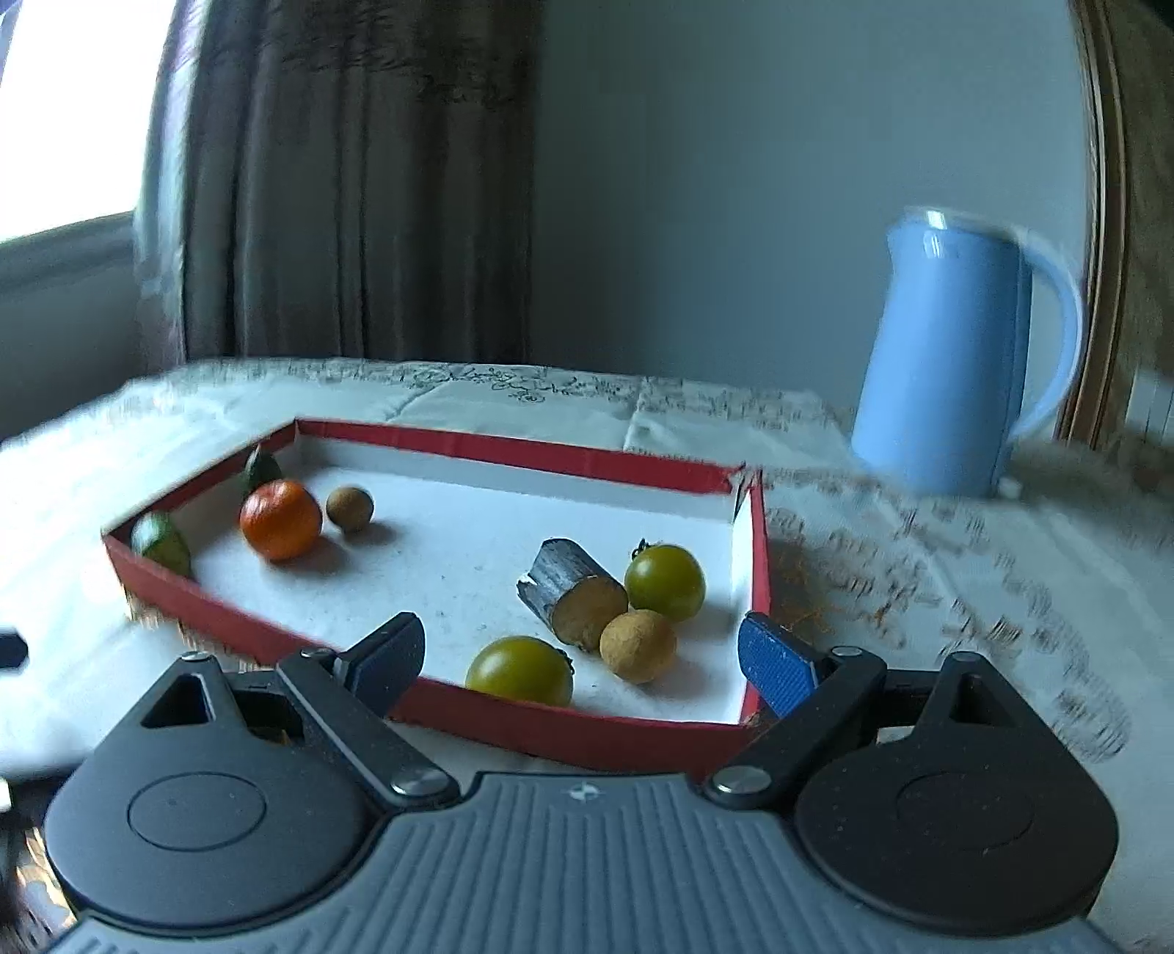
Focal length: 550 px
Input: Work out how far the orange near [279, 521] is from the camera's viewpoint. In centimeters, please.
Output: 24.8 cm.
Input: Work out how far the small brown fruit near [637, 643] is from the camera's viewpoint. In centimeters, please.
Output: 19.5 cm.
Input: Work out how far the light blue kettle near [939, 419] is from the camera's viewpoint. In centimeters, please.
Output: 37.4 cm.
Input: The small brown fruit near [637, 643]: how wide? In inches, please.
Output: About 1.1 in.
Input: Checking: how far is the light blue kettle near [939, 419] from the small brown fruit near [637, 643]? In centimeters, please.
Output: About 34.2 cm, straight-line.
